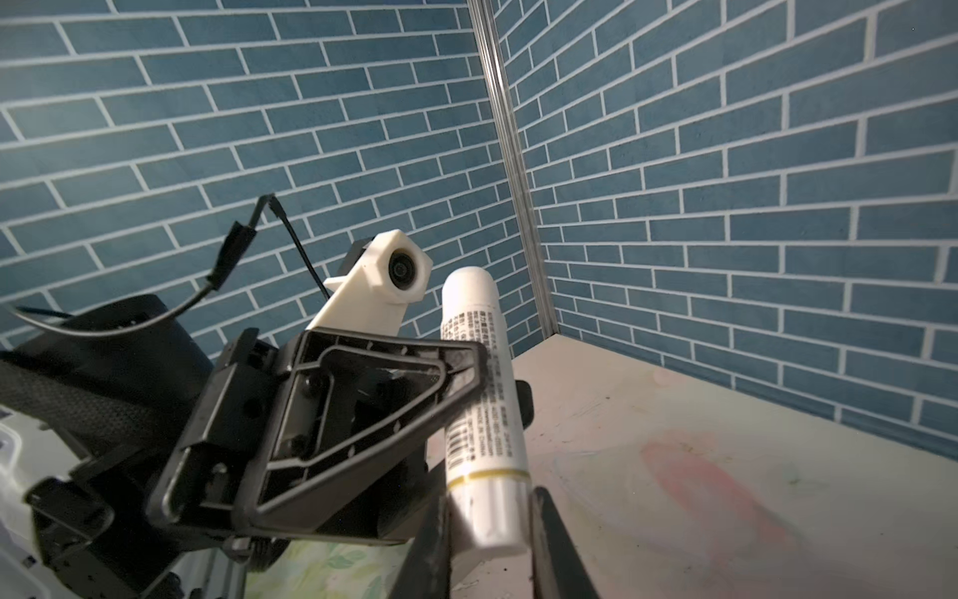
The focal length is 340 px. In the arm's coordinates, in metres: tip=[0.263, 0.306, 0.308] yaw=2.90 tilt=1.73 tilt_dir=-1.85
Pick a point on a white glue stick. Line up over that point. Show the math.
White glue stick: pixel (487, 464)
Where the gripper would land: (483, 507)
Gap right in the image ≈ 0.004 m
Gap up in the image ≈ 0.001 m
Image right, in the arm's axes = (cos(yaw), sin(yaw)) = (cos(2.90), sin(2.90)) = (-0.971, 0.239)
Image up, in the arm's axes = (-sin(yaw), cos(yaw)) = (-0.239, -0.971)
Move = gap right × image right + gap up × image up = 0.004 × (-0.971, 0.239) + 0.001 × (-0.239, -0.971) = (-0.004, 0.000) m
New position = tip + move = (0.263, 0.306) + (-0.004, 0.000) = (0.259, 0.306) m
Length of the move = √((-0.004)² + 0.000²) = 0.004 m
Lined up before the move (within 0.02 m)? 0.004 < 0.02, so yes
